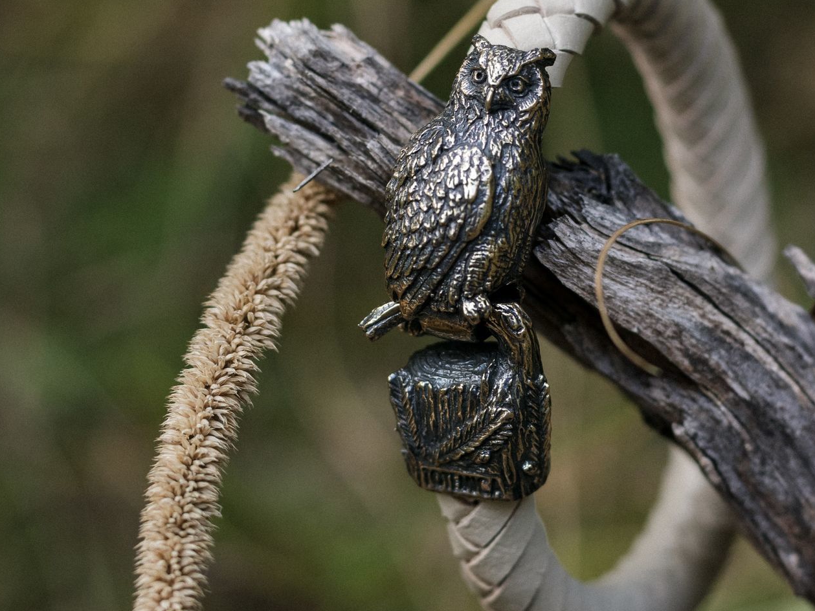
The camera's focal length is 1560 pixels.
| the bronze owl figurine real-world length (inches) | 1.1 |
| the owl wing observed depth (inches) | 5.6 |
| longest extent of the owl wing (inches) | 0.6 |
